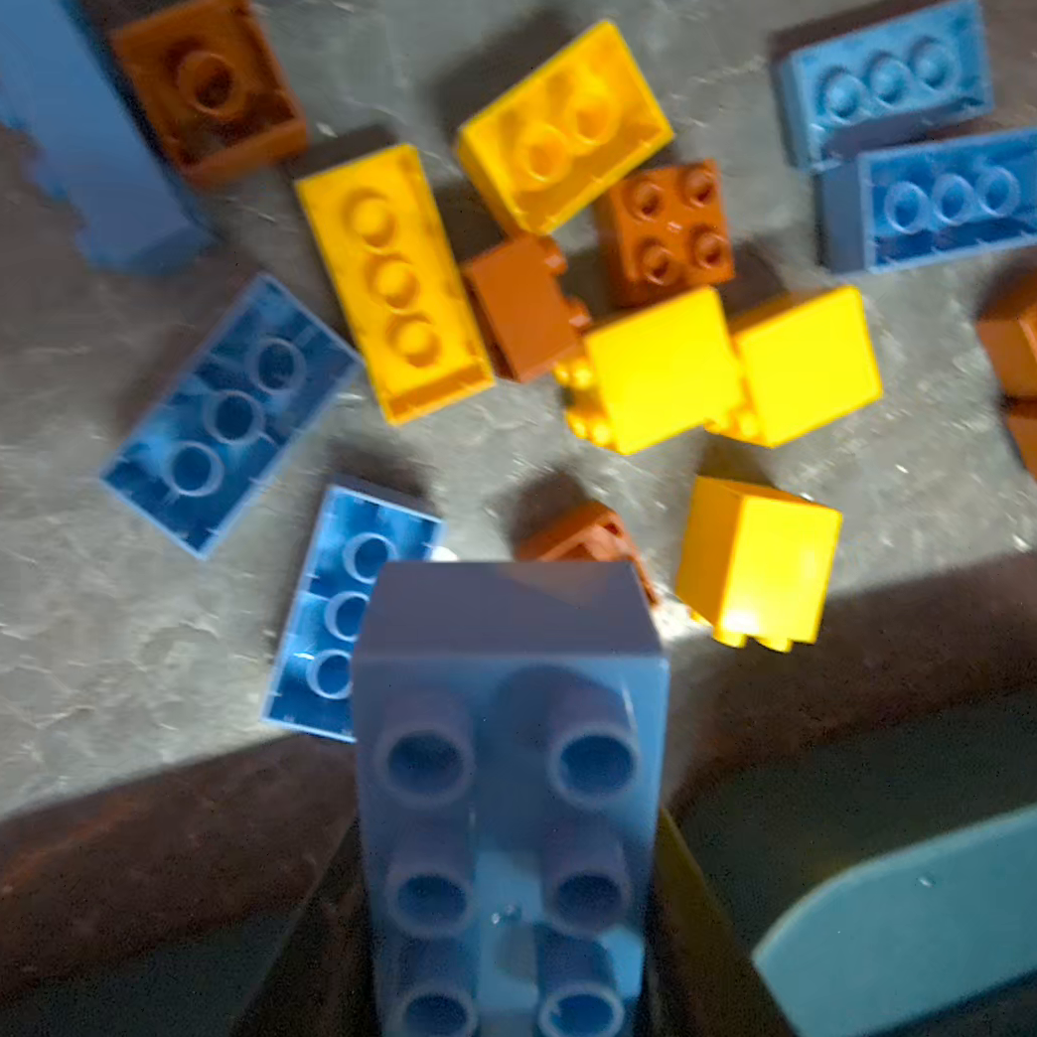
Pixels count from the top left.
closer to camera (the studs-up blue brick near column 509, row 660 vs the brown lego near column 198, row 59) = studs-up blue brick
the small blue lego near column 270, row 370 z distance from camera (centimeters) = 17
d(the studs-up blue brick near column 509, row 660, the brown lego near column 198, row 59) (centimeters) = 16
